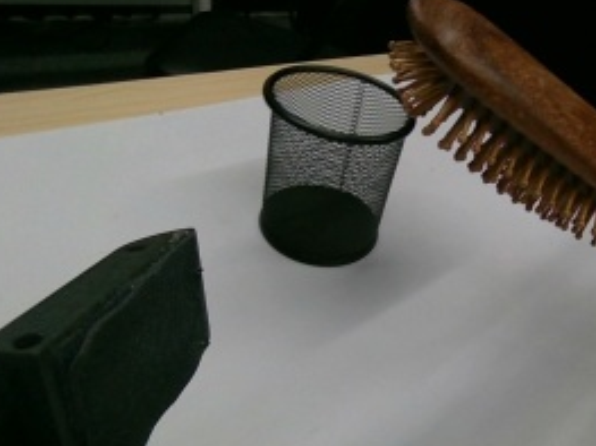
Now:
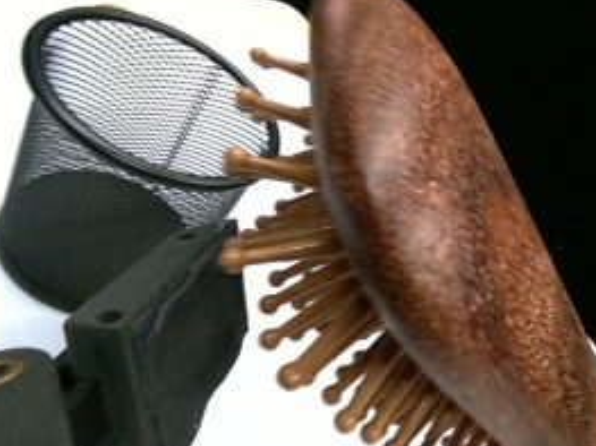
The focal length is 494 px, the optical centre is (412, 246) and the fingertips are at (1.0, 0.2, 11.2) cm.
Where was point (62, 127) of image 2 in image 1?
[287, 122]
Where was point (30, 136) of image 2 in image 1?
[271, 143]
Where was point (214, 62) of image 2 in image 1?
[363, 80]
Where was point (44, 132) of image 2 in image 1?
[278, 133]
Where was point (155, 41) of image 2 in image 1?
[325, 73]
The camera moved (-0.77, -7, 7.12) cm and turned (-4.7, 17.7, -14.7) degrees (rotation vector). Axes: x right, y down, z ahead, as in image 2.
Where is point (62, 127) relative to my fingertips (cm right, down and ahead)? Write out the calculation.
Same point in image 1: (287, 122)
Lens distortion: small
Without the rotation = (287, 122) rotated by (4.7, -17.7, 14.7) degrees = (150, 4)
Disparity in y = 4 − 127 = -123 px
Pixels from centre = 4 − 246 = -242 px
Depth = (focal length × move down − pixels from centre × move ahead) / disparity = (494 × (-7) − (-242) × 7.12) / (-123) = (-3458 − (-1723.04)) / (-123) = -1734.96 / (-123) = 14.1 cm
Right of the camera = (x − centre x) × depth / focal length = (62 − 412) × 14.1 / 494 = -10.0 cm
Down from the camera = (y − centre y) × depth / focal length = (127 − 246) × 14.1 / 494 = -3.4 cm
From the fingertips = (right, down, depth) − fingertips = (-10.0, -3.4, 14.1) − (1.0, 0.2, 11.2) = (-11.0, -3.6, 2.9) cm
Between the fingers? no
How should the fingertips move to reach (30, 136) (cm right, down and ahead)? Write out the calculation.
Same point in image 1: (271, 143)
Lens distortion: small
Without the rotation = (271, 143) rotated by (4.7, -17.7, 14.7) degrees = (123, 21)
Disparity in y = 21 − 136 = -115 px
Pixels from centre = 21 − 246 = -225 px
Depth = (focal length × move down − pixels from centre × move ahead) / disparity = (494 × (-7) − (-225) × 7.12) / (-115) = (-3458 − (-1602)) / (-115) = -1856 / (-115) = 16.1 cm
Right of the camera ≈ -12.6 cm
Down from the camera ≈ -3.7 cm
From the fingertips = (right, down, depth) − fingertips = (-12.6, -3.7, 16.1) − (1.0, 0.2, 11.2) = (-13.6, -3.9, 4.9) cm
Between the fingers? no
